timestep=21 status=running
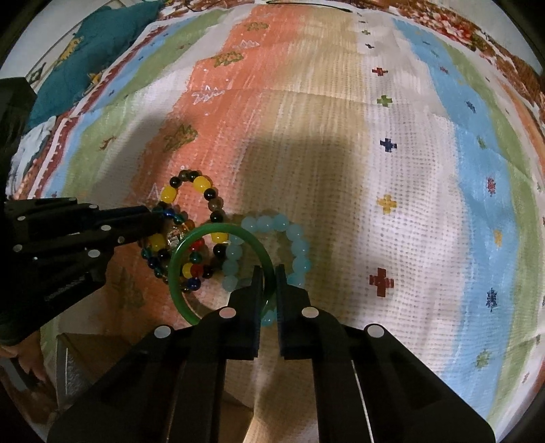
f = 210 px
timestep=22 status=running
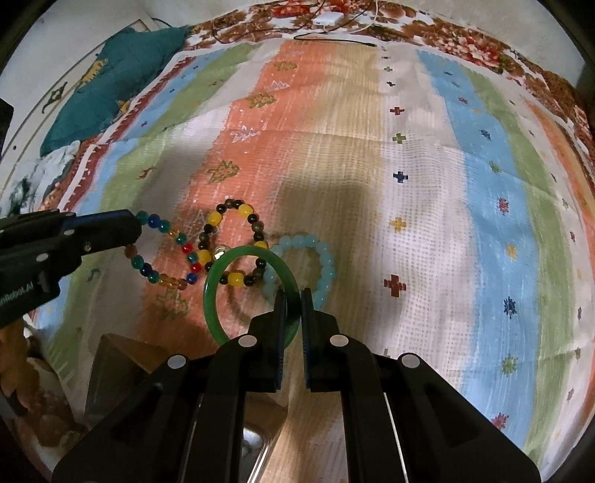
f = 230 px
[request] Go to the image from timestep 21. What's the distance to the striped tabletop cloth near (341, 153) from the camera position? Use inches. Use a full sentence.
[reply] From the lens, the striped tabletop cloth near (341, 153) is about 6.0in away.
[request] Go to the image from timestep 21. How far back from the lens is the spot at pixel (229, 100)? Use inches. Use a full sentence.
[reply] The distance between the lens and the spot at pixel (229, 100) is 7.4in.
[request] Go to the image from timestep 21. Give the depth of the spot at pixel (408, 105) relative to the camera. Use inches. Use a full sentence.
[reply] From the lens, the spot at pixel (408, 105) is about 6.2in away.
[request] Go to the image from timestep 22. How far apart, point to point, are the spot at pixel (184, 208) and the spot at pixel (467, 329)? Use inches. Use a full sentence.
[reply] The vector from the spot at pixel (184, 208) to the spot at pixel (467, 329) has a length of 11.9in.
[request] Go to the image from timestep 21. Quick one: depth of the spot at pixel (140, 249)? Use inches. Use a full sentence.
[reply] From where the picture was taken, the spot at pixel (140, 249) is about 5.9in away.
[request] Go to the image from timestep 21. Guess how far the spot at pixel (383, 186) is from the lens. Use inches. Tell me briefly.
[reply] The spot at pixel (383, 186) is at a depth of 5.6in.
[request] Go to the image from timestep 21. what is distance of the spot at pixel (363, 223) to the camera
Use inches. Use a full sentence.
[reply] The spot at pixel (363, 223) has a depth from the camera of 5.4in.
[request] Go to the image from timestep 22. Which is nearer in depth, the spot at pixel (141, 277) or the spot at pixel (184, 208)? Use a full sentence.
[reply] Measured from the camera, the closer of the spot at pixel (141, 277) and the spot at pixel (184, 208) is the spot at pixel (141, 277).
